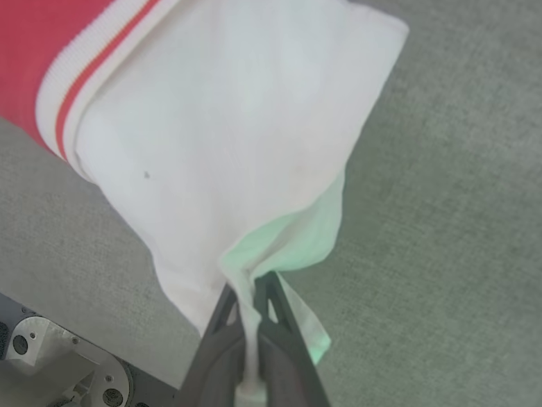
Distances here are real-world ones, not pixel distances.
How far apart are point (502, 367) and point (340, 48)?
0.436ft

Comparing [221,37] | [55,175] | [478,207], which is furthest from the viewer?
[55,175]

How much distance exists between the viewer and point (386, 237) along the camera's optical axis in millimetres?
133

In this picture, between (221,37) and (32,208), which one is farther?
(32,208)

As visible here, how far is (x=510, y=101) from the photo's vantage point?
0.392 feet

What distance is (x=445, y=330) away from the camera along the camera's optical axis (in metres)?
0.14

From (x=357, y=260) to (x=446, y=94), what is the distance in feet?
0.22

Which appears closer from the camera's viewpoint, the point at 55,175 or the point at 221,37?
the point at 221,37

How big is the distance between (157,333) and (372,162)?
4.90 inches

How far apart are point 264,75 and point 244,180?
30 millimetres

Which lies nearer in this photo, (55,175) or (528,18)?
(528,18)

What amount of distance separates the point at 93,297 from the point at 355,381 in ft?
0.43

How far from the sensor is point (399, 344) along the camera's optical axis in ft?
0.46

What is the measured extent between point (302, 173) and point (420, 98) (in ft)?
0.18

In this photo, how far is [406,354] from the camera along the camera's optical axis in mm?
141

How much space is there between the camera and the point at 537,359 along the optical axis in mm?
132

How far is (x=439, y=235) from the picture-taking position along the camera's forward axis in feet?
0.43

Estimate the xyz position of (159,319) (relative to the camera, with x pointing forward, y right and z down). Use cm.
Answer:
(15.9, -5.3, 5.6)

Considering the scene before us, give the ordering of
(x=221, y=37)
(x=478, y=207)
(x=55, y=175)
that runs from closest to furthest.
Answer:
1. (x=221, y=37)
2. (x=478, y=207)
3. (x=55, y=175)

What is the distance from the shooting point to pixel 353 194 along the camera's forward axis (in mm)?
132

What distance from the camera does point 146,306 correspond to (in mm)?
159

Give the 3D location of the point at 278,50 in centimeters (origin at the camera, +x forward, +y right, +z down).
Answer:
(10.0, 0.2, -4.3)

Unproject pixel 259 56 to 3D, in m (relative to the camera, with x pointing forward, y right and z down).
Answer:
(0.100, -0.003, -0.042)
